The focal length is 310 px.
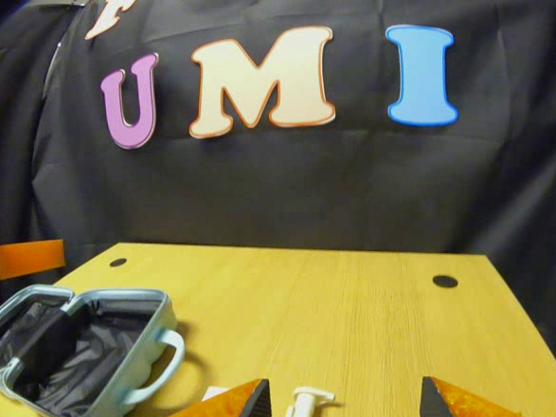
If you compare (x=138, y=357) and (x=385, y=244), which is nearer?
(x=138, y=357)

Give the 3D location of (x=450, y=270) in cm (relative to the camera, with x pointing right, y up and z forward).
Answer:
(38.7, -15.2, 59.3)

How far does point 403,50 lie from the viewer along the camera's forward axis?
0.631 metres

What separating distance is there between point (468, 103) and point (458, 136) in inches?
4.22

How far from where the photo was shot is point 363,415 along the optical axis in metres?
0.274

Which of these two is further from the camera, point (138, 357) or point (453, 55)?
point (453, 55)

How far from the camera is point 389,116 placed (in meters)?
0.681

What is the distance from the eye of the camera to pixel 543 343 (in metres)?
0.296

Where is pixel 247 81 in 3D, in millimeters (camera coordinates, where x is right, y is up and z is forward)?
(-99, 386, 753)

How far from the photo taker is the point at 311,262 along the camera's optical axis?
72.0 centimetres

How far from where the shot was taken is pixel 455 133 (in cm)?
64.2

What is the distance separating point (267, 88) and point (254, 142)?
168 millimetres

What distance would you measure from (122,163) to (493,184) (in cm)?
110.4

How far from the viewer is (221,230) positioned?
2.889ft

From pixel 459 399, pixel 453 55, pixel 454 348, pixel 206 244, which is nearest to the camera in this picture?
pixel 459 399

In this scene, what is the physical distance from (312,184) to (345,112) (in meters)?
0.225

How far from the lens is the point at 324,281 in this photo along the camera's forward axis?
62.1cm

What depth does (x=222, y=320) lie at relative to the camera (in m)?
0.523

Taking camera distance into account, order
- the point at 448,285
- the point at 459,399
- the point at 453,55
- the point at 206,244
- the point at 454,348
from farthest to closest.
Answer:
the point at 206,244 → the point at 453,55 → the point at 448,285 → the point at 454,348 → the point at 459,399

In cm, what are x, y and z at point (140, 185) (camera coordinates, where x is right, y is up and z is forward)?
(-44.8, 10.0, 91.3)

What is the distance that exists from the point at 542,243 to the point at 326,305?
67.1 centimetres

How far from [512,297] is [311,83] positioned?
0.727 metres

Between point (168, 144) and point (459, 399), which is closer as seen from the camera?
point (459, 399)
